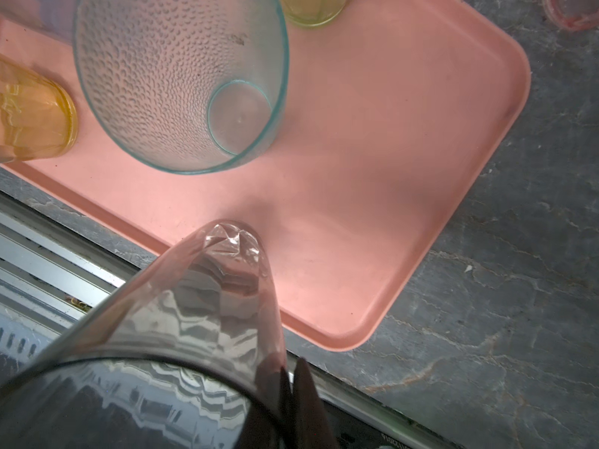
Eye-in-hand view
**Find the distance between pixel [530, 219] and the camera.
(A) 50 cm
(B) 11 cm
(C) 23 cm
(D) 107 cm**
C

**What's the range from the camera to pixel [212, 205]?
(A) 21 cm
(B) 10 cm**
A

**Taking 10 cm as the threshold, is pixel [294, 342] beyond it from the camera?
(A) No
(B) Yes**
B

**distance camera pixel [449, 99]
(A) 21 cm
(B) 39 cm**
A

**How long would a straight line from pixel [294, 342] to pixel [449, 99] be?
(A) 24 cm
(B) 36 cm
(C) 10 cm
(D) 16 cm**
A

